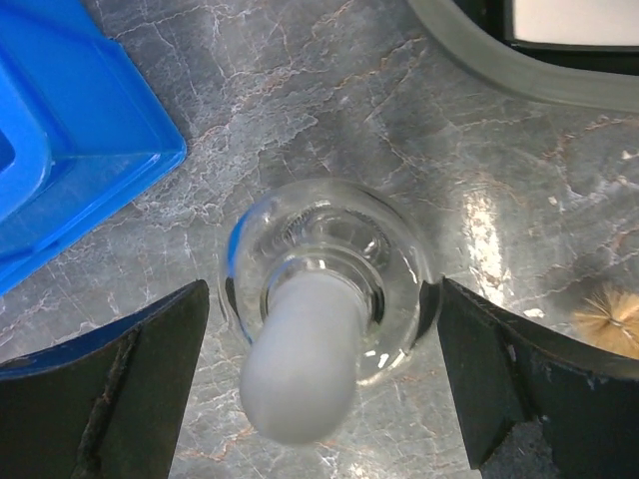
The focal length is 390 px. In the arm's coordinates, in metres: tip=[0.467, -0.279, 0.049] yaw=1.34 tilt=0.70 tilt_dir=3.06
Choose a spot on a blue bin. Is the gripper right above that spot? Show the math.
Blue bin: pixel (90, 137)
Spot straight below the gripper: (320, 289)
Gap right in the picture ≈ -0.067 m
Gap up in the picture ≈ 0.056 m
Picture right, in the arm's axes = (cos(yaw), sin(yaw)) = (cos(1.34), sin(1.34)) = (0.229, 0.973)
Picture up, in the arm's axes = (-sin(yaw), cos(yaw)) = (-0.973, 0.229)
Move = gap right × picture right + gap up × picture up = -0.067 × (0.229, 0.973) + 0.056 × (-0.973, 0.229) = (-0.070, -0.052) m
New position = tip + move = (0.467, -0.279) + (-0.070, -0.052) = (0.397, -0.331) m
Distance to move = √((-0.070)² + (-0.052)²) = 0.087 m
Lined up (within 0.02 m)? 0.087 ≥ 0.02, so no
